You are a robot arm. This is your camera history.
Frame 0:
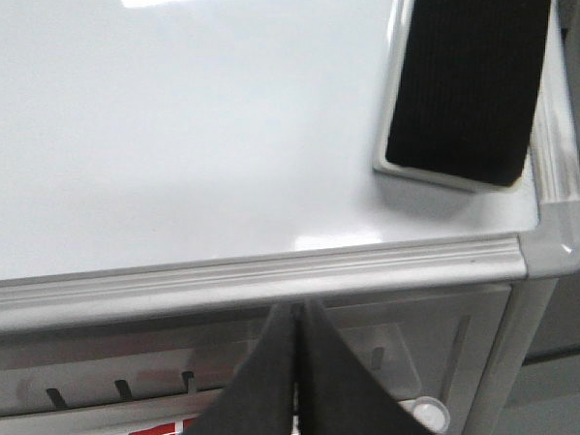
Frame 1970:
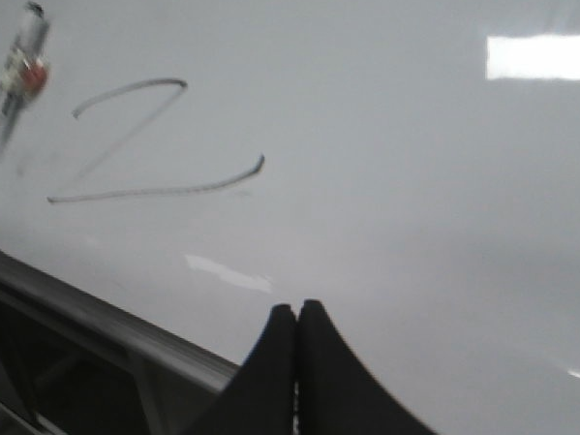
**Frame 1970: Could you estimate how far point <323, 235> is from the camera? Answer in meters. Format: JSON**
{"result_m": 0.274}

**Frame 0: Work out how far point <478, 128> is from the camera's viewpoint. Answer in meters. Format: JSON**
{"result_m": 0.169}

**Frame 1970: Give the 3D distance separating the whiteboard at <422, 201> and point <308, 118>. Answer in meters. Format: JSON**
{"result_m": 0.090}

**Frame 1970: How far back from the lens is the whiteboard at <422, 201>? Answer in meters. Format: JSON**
{"result_m": 0.253}

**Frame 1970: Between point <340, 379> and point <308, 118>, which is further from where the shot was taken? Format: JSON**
{"result": "point <308, 118>"}

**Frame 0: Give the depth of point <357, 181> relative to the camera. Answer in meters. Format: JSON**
{"result_m": 0.195}

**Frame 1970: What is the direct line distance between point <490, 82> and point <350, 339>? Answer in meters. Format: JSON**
{"result_m": 0.156}

